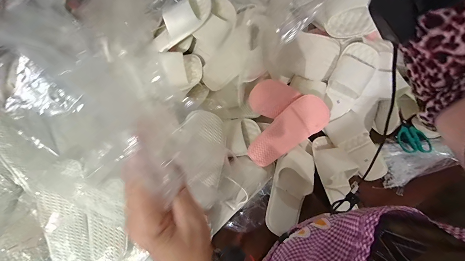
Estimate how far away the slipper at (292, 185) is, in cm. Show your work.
Opposite edges: (299, 145), (280, 235)
Real span across the line of sight ≈ 23.4 cm
Apparent span = √((299 - 280)² + (235 - 145)²) = 92 px
Focal length ≈ 230 px
Depth = focal length × real span / apparent span = 230 × 23.4 / 92 = 58.5 cm
